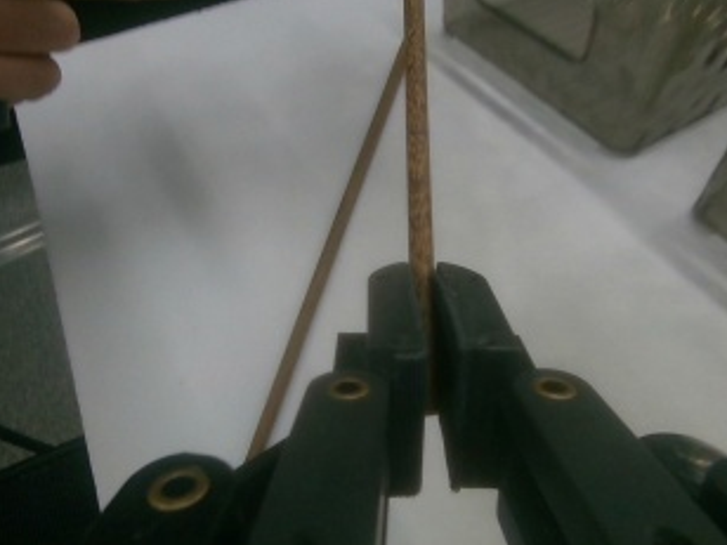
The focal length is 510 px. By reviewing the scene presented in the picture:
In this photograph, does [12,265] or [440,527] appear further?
[12,265]

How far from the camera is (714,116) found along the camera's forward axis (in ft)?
0.805

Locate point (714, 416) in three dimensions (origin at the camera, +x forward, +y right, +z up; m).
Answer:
(0.160, 0.112, -0.046)

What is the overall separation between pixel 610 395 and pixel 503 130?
0.140 m

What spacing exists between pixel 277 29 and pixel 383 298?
29.2 cm

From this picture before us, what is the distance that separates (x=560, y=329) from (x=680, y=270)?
57 millimetres

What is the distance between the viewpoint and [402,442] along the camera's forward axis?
0.075 metres

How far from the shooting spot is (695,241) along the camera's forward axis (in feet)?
0.662

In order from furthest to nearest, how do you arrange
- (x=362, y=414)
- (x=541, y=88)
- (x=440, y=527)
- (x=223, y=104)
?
(x=223, y=104), (x=541, y=88), (x=440, y=527), (x=362, y=414)

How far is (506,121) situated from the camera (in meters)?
0.257

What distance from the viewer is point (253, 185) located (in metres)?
0.243

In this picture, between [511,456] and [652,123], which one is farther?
[652,123]

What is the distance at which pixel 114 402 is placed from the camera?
0.182 metres

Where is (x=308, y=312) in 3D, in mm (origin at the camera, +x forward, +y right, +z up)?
(197, -21, -15)

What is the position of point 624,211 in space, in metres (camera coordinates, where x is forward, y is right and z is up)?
(0.215, 0.111, 0.026)

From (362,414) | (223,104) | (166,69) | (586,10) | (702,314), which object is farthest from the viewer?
(166,69)

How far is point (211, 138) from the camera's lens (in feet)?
0.876

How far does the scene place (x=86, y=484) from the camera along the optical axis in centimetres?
30.5

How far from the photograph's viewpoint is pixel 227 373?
18.5 cm

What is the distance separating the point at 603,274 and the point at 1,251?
4.257ft

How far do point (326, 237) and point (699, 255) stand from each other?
150 mm

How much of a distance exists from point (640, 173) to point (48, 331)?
1081mm
